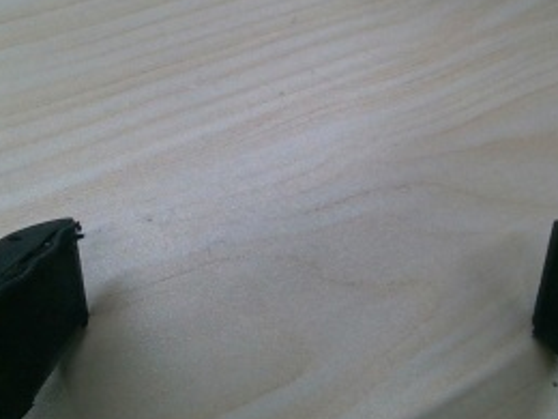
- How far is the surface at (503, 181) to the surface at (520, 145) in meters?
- 0.012 m
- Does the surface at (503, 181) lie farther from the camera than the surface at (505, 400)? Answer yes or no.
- yes
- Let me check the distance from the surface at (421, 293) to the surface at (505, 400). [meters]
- 0.025 m
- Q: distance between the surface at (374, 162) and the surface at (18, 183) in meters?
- 0.086 m
